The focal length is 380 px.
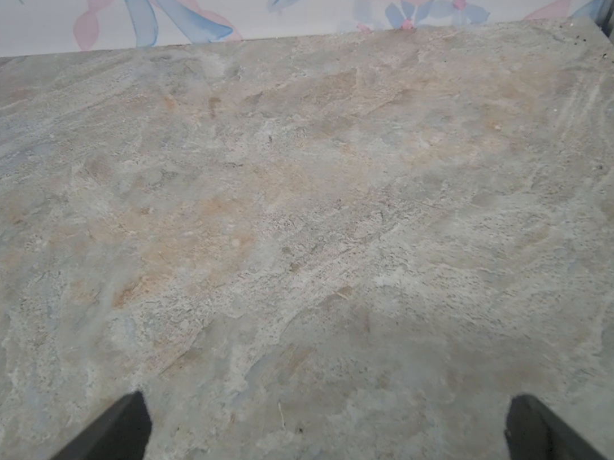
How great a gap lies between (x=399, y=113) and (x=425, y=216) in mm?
107

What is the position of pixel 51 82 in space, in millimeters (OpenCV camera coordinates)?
(-264, -144, 406)

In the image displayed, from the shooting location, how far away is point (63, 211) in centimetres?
29.5

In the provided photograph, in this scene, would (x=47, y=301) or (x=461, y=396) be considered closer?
(x=461, y=396)

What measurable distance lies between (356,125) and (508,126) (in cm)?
12.4

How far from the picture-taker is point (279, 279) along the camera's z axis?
0.238 meters

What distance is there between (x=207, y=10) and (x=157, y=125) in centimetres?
15.6

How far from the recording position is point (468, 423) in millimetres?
180

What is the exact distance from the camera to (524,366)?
19.0 cm

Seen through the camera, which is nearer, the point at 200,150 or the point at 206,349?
the point at 206,349

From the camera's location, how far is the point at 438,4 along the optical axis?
37.7cm

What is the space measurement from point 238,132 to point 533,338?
0.257m

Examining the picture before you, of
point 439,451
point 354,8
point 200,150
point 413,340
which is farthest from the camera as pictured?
point 354,8

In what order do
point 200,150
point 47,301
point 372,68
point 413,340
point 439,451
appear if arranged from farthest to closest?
point 372,68 → point 200,150 → point 47,301 → point 413,340 → point 439,451

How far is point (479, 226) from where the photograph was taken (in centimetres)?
24.1

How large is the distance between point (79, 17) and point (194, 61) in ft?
0.501

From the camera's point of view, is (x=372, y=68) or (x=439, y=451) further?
(x=372, y=68)

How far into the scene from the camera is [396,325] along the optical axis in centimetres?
21.2

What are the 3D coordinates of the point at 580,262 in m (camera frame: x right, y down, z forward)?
(0.164, 0.018, 0.217)

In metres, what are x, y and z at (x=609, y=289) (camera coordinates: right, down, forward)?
(0.172, 0.031, 0.206)

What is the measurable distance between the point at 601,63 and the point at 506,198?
20.1 cm

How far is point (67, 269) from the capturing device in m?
0.263

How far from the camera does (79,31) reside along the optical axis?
44.8cm
